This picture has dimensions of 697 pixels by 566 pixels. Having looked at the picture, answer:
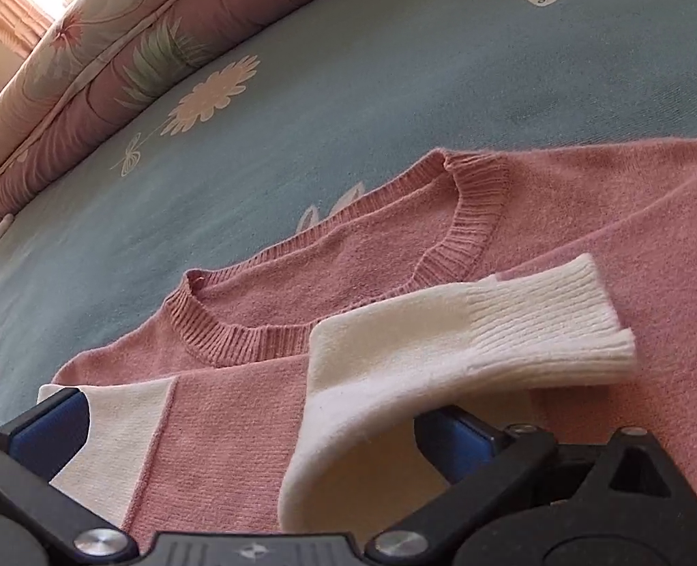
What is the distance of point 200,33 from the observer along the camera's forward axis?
0.641 meters

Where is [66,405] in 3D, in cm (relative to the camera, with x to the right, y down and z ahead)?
(-6.9, 3.1, 11.0)

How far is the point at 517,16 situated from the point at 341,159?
17.4 cm

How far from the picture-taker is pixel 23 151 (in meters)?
0.792

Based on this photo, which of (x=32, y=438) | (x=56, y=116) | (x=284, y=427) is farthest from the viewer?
(x=56, y=116)

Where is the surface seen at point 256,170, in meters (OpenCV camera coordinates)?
(-0.071, -0.089, 0.391)

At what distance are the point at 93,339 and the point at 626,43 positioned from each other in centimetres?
44.0

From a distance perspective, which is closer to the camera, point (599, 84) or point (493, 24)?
point (599, 84)

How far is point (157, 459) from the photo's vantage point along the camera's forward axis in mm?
246

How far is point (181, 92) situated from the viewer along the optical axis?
0.662 meters

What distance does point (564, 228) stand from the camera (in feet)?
0.668

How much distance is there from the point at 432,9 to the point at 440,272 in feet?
0.962

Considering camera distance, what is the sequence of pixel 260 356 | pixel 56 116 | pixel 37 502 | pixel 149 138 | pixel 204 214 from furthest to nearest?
pixel 56 116, pixel 149 138, pixel 204 214, pixel 260 356, pixel 37 502

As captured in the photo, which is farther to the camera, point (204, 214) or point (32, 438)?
point (204, 214)

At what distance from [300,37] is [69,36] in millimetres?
409

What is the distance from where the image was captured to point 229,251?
13.60 inches

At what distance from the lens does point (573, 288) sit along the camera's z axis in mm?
136

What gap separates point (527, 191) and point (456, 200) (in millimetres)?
39

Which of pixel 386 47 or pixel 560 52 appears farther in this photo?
pixel 386 47

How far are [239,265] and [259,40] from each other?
430mm

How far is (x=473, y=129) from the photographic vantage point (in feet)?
0.919

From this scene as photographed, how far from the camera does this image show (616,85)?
0.238 metres

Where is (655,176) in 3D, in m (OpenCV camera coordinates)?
(0.137, -0.045, 0.191)
